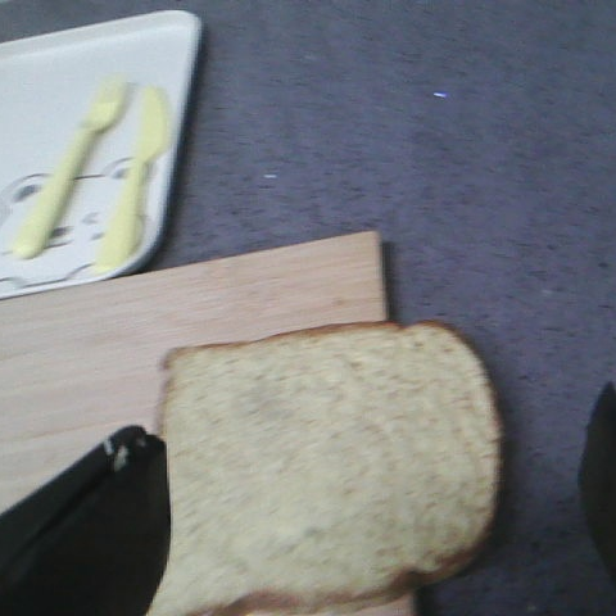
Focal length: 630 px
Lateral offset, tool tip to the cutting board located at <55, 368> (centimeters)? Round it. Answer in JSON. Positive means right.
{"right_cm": -16}

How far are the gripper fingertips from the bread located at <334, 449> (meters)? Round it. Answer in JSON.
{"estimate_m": 0.15}

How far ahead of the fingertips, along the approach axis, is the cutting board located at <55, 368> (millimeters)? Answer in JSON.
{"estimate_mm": 189}

